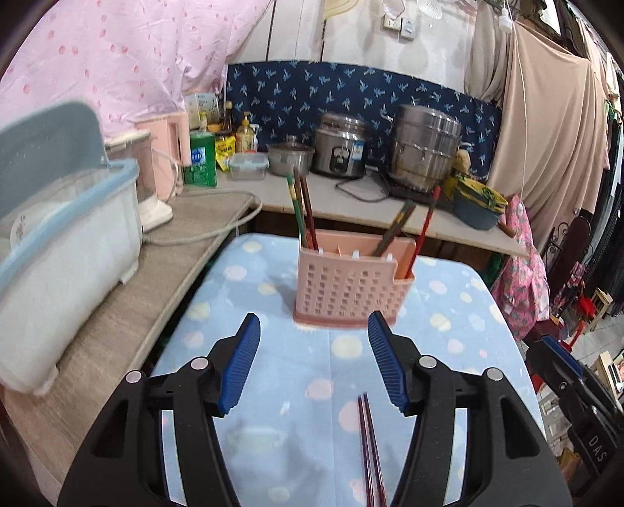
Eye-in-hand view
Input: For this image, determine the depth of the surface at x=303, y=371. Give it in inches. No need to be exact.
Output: approx. 12 in
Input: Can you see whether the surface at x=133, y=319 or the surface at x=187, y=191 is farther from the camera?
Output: the surface at x=187, y=191
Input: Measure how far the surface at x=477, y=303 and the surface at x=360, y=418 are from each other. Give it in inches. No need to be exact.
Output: approx. 16 in
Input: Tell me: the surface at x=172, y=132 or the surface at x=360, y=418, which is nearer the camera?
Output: the surface at x=360, y=418
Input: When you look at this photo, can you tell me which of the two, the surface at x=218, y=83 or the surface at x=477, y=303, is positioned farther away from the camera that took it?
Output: the surface at x=218, y=83
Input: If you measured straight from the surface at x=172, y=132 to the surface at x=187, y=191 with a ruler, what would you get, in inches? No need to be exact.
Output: approx. 8 in
